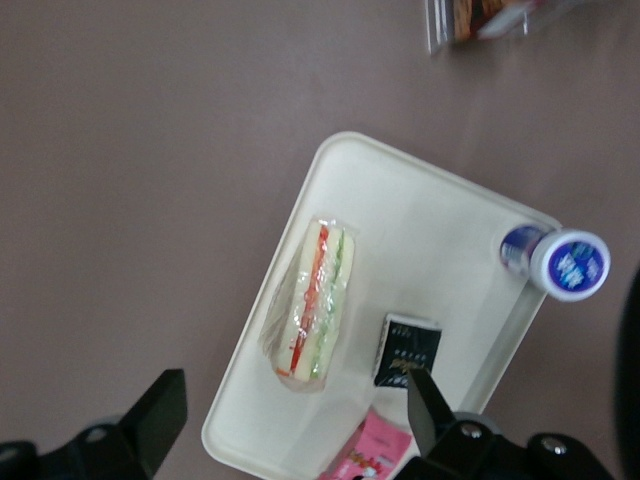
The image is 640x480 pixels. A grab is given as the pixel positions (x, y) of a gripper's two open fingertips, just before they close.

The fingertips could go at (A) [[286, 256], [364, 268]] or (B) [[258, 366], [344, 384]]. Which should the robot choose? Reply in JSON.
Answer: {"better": "B", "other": "slips"}

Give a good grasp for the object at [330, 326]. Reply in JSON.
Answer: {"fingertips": [[257, 323], [357, 352]]}

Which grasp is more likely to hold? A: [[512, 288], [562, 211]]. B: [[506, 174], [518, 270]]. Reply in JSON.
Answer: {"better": "A", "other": "finger_hits_object"}

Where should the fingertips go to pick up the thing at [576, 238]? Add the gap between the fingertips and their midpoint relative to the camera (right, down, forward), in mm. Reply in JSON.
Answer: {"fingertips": [[535, 300], [573, 217]], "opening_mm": 78, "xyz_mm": [198, 16, 329]}

